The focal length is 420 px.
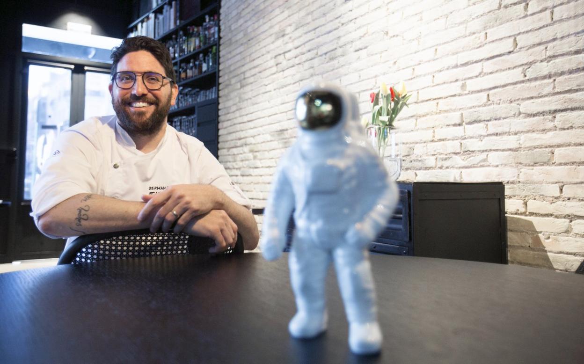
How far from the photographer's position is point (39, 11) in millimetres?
5172

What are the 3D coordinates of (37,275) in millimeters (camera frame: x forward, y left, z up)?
(822, 501, -184)

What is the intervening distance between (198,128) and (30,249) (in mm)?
2490

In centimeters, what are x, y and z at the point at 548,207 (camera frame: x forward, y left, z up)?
(187, -115, -11)

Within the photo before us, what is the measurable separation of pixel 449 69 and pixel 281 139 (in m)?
1.66

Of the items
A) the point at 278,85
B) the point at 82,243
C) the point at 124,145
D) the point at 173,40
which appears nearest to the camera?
the point at 82,243

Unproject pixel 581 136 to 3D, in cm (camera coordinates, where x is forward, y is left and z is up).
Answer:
(174, -121, 19)

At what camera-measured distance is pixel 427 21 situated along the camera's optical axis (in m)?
2.35

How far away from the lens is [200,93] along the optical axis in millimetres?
5023

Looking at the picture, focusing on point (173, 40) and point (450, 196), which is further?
point (173, 40)

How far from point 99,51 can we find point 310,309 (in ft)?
20.6

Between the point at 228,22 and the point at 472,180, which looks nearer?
the point at 472,180

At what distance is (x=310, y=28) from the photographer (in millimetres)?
3334

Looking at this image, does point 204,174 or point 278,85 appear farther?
point 278,85

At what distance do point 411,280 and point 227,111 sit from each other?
388 cm

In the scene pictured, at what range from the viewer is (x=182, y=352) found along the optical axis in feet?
1.39

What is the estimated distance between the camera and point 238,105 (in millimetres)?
4242

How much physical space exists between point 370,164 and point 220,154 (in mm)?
4234

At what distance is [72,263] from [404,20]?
222 cm

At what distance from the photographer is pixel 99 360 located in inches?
16.0

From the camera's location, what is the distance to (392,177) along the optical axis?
205cm

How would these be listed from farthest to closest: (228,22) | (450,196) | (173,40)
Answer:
(173,40)
(228,22)
(450,196)

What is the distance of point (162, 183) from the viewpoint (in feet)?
4.98
